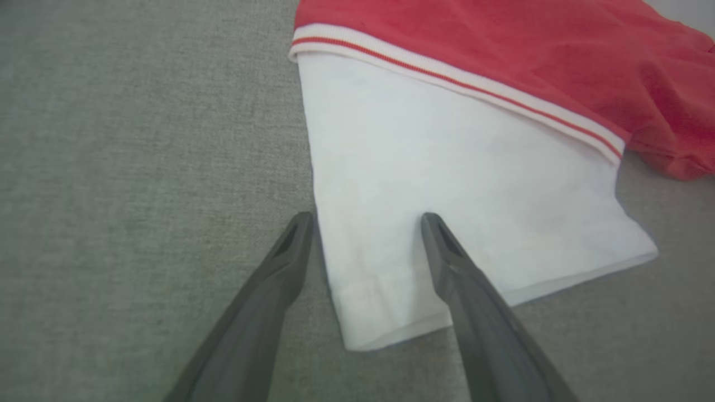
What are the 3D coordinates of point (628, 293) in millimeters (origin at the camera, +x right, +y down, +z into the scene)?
(109, 41, 104)

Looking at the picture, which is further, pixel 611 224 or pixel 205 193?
pixel 611 224

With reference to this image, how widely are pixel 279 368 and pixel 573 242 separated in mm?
119

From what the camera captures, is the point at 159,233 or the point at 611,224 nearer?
the point at 159,233

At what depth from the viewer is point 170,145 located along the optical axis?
94 millimetres

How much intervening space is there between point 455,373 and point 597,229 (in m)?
0.09

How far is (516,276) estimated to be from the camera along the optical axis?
101 millimetres

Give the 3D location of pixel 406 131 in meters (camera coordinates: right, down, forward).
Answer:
(0.021, -0.026, 0.114)

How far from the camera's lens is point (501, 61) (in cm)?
13.3

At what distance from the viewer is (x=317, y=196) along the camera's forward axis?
0.10 metres

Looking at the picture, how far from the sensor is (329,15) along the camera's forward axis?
0.407 feet

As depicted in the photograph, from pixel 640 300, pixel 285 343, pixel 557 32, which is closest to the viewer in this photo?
pixel 285 343

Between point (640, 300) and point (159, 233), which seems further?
point (640, 300)

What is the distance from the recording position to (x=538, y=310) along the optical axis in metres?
0.10

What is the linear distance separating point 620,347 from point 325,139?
5.36 inches

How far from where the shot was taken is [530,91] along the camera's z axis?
4.97 inches

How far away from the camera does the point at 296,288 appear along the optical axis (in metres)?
0.08

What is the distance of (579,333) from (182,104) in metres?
0.17

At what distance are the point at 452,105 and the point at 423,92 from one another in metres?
0.01

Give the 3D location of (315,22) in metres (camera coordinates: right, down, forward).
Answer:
(-0.019, -0.078, 0.123)

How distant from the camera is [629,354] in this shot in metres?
0.10

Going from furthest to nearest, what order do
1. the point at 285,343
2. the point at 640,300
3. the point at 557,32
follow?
1. the point at 557,32
2. the point at 640,300
3. the point at 285,343

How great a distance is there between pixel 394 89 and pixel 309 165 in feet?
0.17
